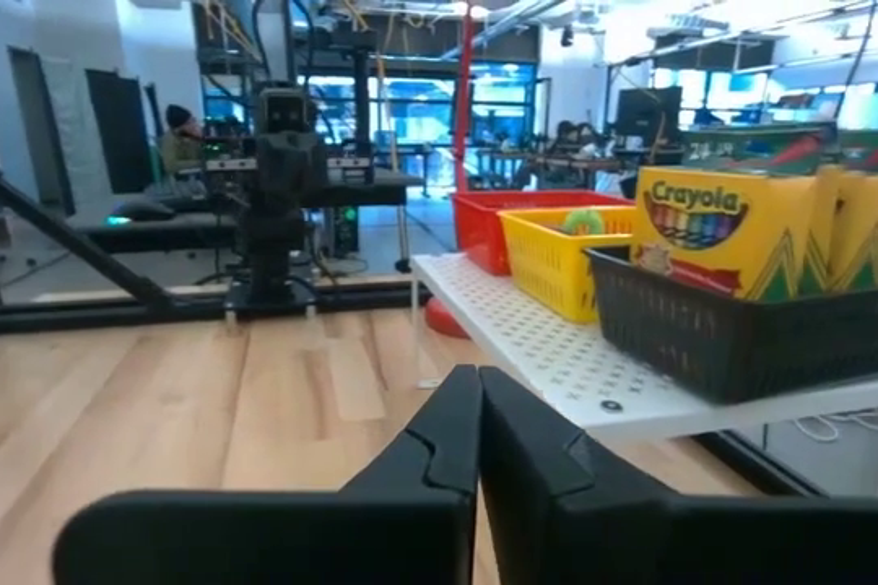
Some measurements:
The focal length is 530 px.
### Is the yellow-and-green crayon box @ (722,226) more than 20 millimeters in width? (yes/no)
Yes.

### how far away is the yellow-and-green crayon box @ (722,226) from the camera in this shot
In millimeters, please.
It's about 218 millimeters away.

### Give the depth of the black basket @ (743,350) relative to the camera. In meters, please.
The black basket @ (743,350) sits about 0.212 meters away.

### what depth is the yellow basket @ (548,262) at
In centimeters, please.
It's roughly 34.0 centimeters from the lens.

